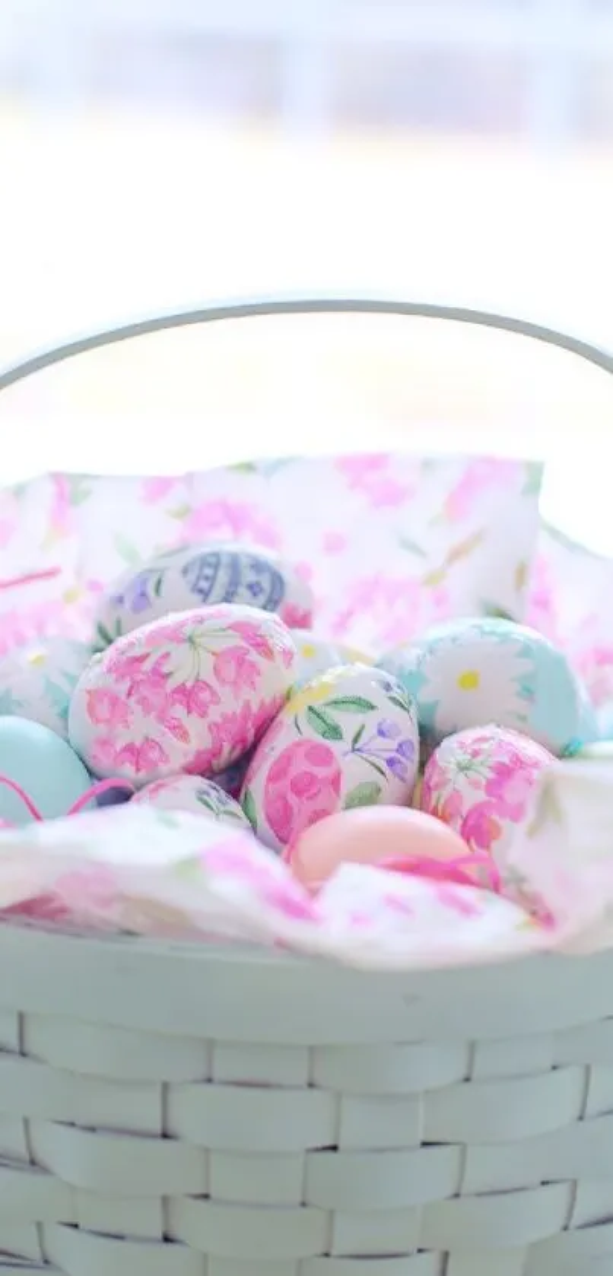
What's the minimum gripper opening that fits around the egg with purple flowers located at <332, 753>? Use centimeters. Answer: 3.7 centimetres.
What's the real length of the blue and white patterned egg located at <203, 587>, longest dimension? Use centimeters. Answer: 5.7 centimetres.
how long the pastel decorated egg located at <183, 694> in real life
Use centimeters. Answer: 6.4 centimetres.
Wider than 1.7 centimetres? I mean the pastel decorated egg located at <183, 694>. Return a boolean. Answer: True
